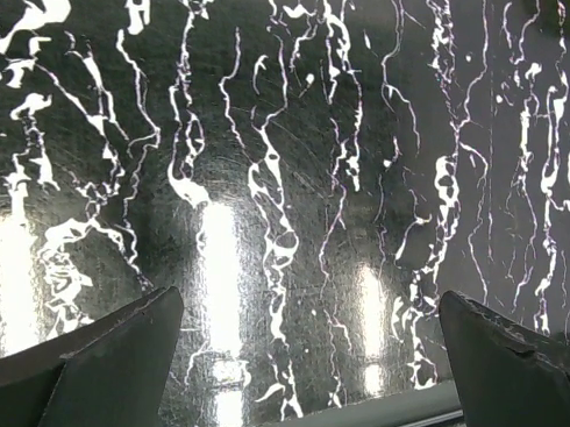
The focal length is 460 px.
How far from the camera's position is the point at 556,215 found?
437mm

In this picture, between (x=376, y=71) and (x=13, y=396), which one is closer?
(x=13, y=396)

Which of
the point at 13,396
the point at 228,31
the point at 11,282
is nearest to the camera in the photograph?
the point at 13,396

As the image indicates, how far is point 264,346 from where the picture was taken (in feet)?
1.086

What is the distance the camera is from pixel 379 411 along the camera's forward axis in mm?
369

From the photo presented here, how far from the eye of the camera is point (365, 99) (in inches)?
14.08

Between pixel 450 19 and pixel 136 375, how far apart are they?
0.385 meters

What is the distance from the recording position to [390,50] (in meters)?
0.365

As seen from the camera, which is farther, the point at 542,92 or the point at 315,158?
the point at 542,92

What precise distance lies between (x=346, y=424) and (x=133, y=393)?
11.52 inches

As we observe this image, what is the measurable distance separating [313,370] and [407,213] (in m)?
0.149

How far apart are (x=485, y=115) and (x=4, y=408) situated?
16.45 inches

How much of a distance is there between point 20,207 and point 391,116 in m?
0.268

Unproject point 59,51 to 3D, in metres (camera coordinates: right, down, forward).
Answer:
(-0.134, -0.096, 0.284)

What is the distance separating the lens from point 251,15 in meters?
0.325

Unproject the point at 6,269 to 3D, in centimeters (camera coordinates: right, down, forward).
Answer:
(-16.3, 3.3, 27.4)

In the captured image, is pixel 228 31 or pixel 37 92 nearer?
pixel 37 92

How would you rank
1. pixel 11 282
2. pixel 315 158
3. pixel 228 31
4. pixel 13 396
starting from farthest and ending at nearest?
pixel 315 158 > pixel 228 31 > pixel 11 282 > pixel 13 396

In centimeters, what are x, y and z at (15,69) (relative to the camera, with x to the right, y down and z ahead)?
(-15.5, -8.3, 27.6)

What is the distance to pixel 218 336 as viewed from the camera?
31.9 centimetres

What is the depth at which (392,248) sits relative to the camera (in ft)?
1.208

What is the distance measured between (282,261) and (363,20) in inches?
7.72

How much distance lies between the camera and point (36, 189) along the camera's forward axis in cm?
28.0
